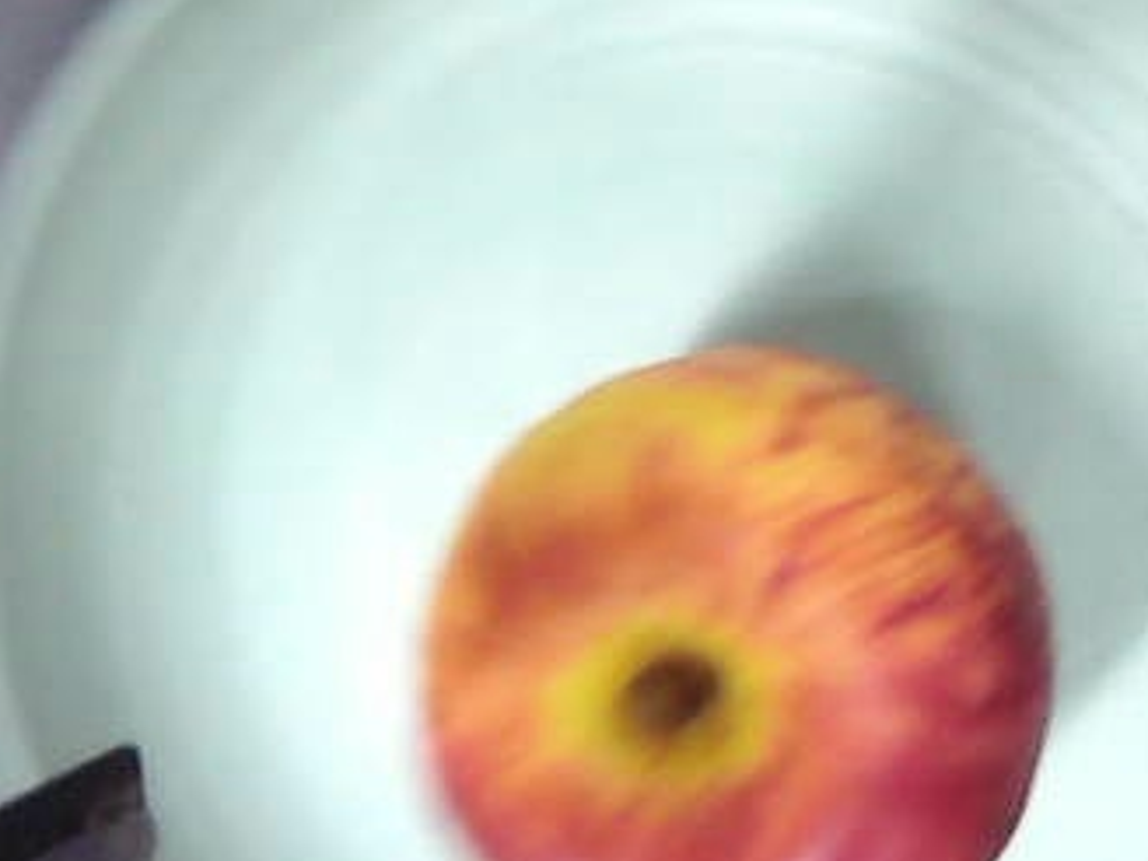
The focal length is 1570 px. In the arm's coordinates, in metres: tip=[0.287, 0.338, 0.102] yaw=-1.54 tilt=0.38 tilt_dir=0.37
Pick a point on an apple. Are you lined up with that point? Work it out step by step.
Apple: pixel (743, 614)
Spot straight below the gripper: (721, 749)
Error right in the image ≈ 0.002 m
Error up in the image ≈ 0.014 m
Image right, in the arm's axes = (cos(yaw), sin(yaw)) = (cos(-1.54), sin(-1.54)) = (0.031, -1.000)
Image up, in the arm's axes = (-sin(yaw), cos(yaw)) = (1.000, 0.031)
Move = error right × image right + error up × image up = 0.002 × (0.031, -1.000) + 0.014 × (1.000, 0.031) = (0.014, -0.002) m
Goal = tip + move = (0.287, 0.338) + (0.014, -0.002) = (0.301, 0.336) m
Distance to move = √(0.014² + (-0.002)²) = 0.014 m
Lined up (within 0.02 m)? 0.014 < 0.02, so yes
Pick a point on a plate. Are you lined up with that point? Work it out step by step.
Plate: pixel (603, 57)
Spot straight below the gripper: (721, 749)
Error right in the image ≈ -0.022 m
Error up in the image ≈ 0.082 m
Image right, in the arm's axes = (cos(yaw), sin(yaw)) = (cos(-1.54), sin(-1.54)) = (0.031, -1.000)
Image up, in the arm's axes = (-sin(yaw), cos(yaw)) = (1.000, 0.031)
Move = error right × image right + error up × image up = -0.022 × (0.031, -1.000) + 0.082 × (1.000, 0.031) = (0.081, 0.025) m
Goal = tip + move = (0.287, 0.338) + (0.081, 0.025) = (0.368, 0.363) m
Distance to move = √(0.081² + 0.025²) = 0.085 m
Lined up (within 0.02 m)? 0.085 ≥ 0.02, so no
